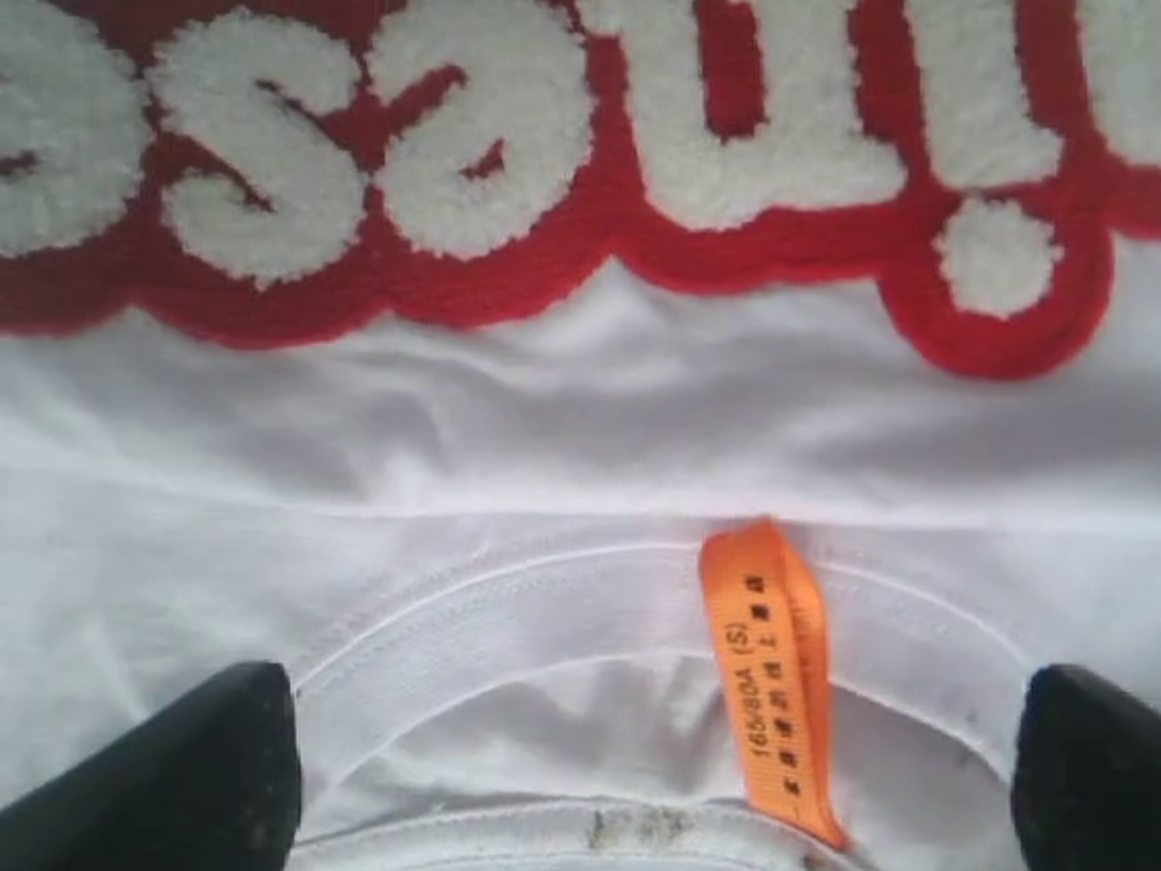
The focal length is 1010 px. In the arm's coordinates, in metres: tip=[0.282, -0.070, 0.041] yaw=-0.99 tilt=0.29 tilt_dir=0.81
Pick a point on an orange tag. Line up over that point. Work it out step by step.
Orange tag: at (762, 591)
Where the gripper would land: (669, 618)
Gap right in the picture: about 0.015 m
Gap up in the picture: about 0.007 m
Picture right, in the arm's axes = (cos(yaw), sin(yaw)) = (cos(-0.99), sin(-0.99)) = (0.549, -0.836)
Picture up, in the arm's axes = (-sin(yaw), cos(yaw)) = (0.836, 0.549)
Move = gap right * picture right + gap up * picture up = 0.015 * (0.549, -0.836) + 0.007 * (0.836, 0.549) = (0.014, -0.009) m
Goal = tip + move = (0.282, -0.070) + (0.014, -0.009) = (0.296, -0.079) m
Length of the move = sqrt(0.014^2 + (-0.009)^2) = 0.017 m
Already lined up (within 0.02 m)? 0.017 < 0.02, so yes
